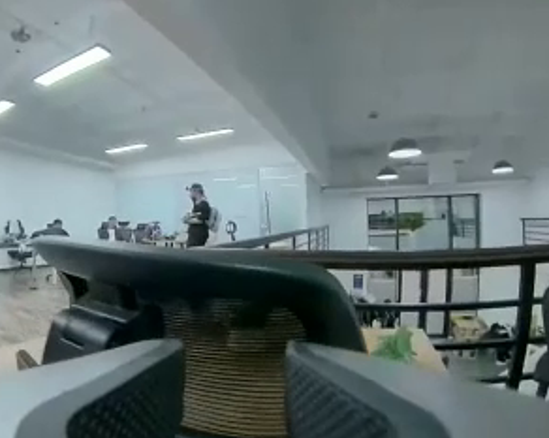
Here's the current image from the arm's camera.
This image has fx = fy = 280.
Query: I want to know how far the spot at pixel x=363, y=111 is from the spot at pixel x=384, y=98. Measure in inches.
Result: 22.9 in
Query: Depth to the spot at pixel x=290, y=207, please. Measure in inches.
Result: 202.3 in
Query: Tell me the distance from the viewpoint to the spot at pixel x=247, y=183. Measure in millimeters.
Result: 5184 mm
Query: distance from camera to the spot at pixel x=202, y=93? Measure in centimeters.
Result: 453.6 cm
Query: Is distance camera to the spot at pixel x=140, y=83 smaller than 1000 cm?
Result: yes
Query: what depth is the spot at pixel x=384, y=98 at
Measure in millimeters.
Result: 4596 mm
